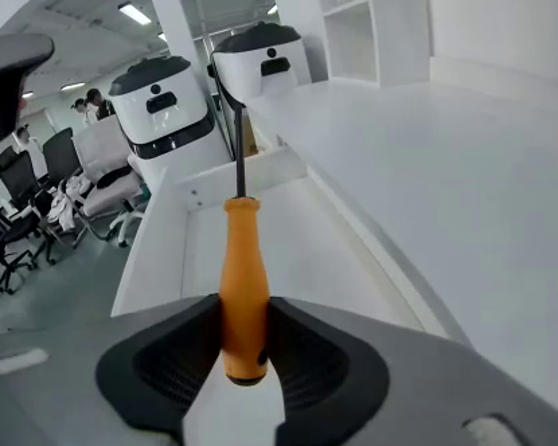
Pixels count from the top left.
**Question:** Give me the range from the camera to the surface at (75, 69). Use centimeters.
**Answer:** 242.4 cm

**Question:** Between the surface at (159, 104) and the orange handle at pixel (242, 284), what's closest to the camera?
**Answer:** the orange handle at pixel (242, 284)

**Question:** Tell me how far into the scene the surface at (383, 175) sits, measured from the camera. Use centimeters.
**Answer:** 20.9 cm

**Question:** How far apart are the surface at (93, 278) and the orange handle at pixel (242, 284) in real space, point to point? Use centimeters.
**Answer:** 172.2 cm

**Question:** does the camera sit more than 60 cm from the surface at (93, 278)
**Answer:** yes

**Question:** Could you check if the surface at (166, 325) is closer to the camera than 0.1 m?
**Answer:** yes

